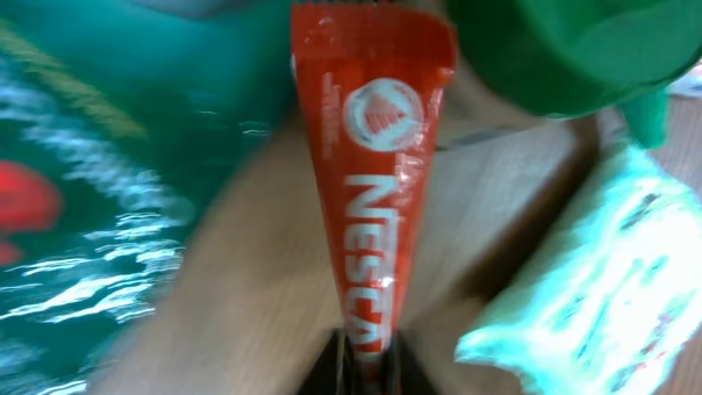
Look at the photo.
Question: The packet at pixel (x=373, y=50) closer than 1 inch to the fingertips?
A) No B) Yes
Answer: A)

